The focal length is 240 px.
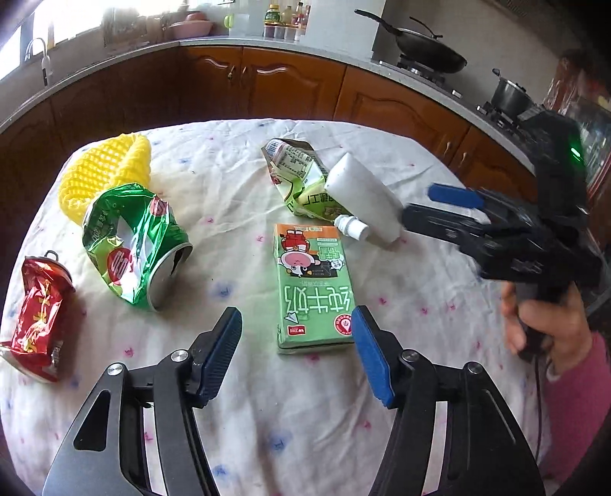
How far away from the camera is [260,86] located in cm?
79.3

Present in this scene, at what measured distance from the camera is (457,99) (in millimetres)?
530

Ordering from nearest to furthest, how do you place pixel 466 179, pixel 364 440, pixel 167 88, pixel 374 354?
pixel 374 354 → pixel 364 440 → pixel 466 179 → pixel 167 88

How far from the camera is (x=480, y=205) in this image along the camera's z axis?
0.167 m

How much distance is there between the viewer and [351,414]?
12.2 centimetres

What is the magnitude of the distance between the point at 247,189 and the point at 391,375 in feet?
0.687

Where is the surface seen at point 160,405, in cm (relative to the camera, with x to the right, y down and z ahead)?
(-3.6, 4.2, 4.6)

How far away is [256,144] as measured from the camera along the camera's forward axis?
0.932ft

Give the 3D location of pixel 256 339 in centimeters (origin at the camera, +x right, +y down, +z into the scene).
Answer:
(-2.5, 5.8, 14.5)

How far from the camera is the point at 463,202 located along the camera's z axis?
0.180m

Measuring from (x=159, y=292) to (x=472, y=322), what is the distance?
266mm

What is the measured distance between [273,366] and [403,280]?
132 millimetres

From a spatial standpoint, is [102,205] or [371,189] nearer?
[102,205]

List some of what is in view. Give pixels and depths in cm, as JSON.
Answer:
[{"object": "white tube", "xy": [363, 195], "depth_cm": 18.3}]

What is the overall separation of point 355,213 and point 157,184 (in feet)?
0.668

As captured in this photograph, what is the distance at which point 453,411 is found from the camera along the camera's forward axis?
4.9 centimetres

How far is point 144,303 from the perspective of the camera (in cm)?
11.8

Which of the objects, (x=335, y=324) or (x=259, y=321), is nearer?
(x=335, y=324)
